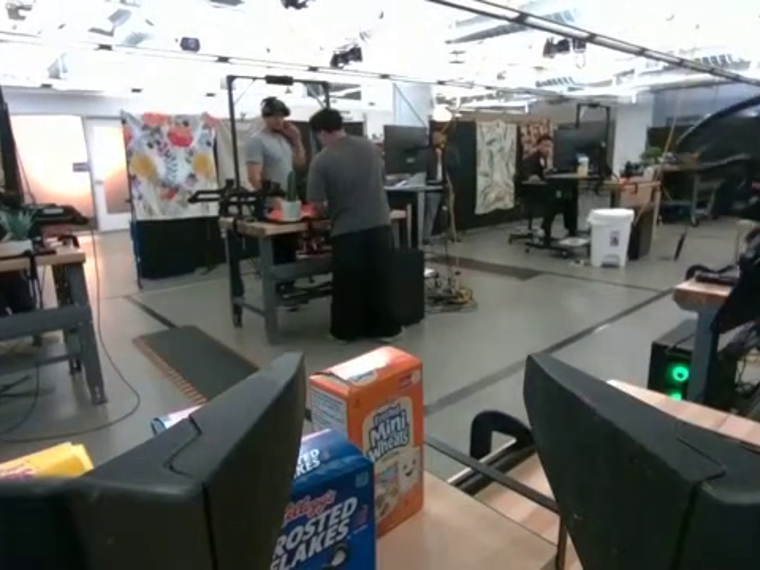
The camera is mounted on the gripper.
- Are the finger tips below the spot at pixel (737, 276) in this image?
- Yes.
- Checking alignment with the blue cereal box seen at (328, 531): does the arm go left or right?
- Should be left.
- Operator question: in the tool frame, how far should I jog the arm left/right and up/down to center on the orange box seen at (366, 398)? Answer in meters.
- The gripper should go 0.017 m to the left and 0.127 m down.
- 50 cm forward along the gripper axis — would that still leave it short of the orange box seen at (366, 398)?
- no
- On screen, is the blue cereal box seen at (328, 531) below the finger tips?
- Yes.
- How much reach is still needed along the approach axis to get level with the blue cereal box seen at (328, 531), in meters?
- I'd say 0.093 m.
